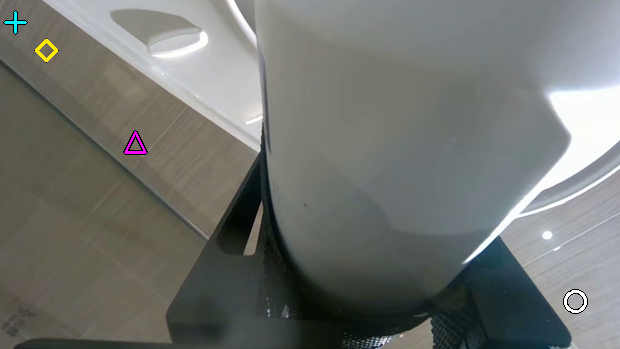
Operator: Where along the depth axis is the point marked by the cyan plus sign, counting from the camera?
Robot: 538mm.
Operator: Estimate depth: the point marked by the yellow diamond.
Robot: 554mm.
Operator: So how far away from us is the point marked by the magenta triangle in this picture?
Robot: 619mm.
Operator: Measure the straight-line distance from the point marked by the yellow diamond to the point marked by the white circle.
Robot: 975mm.
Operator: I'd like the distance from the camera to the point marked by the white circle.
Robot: 603mm.
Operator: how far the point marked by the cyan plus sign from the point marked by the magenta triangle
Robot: 239mm.
